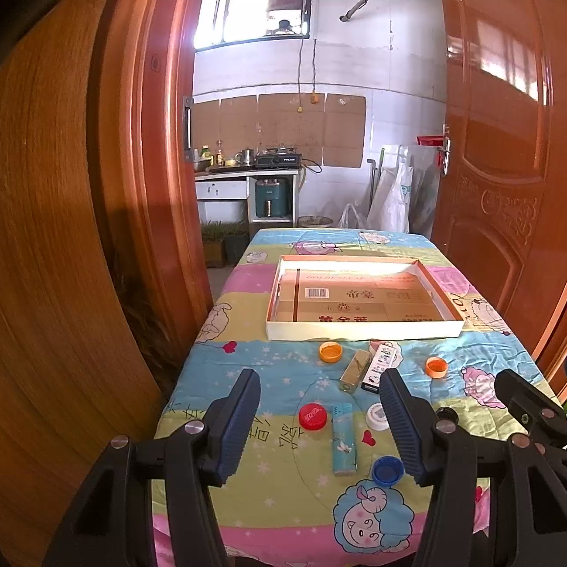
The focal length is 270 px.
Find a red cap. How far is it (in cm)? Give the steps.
Location: (312, 414)
Opposite edges: (298, 416), (327, 416)
Size in the image = 327 - 298 = 29 px
Physical size: about 3.0 cm
Distance = focal length * physical size / size in the image = 270 * 3.0 / 29 = 27.9 cm
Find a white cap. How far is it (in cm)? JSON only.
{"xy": [375, 418], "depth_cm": 26.1}
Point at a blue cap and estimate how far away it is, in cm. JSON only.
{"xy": [387, 469], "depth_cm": 21.4}
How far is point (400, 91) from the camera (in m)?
1.67
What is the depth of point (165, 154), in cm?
24.9
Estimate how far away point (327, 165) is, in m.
2.04
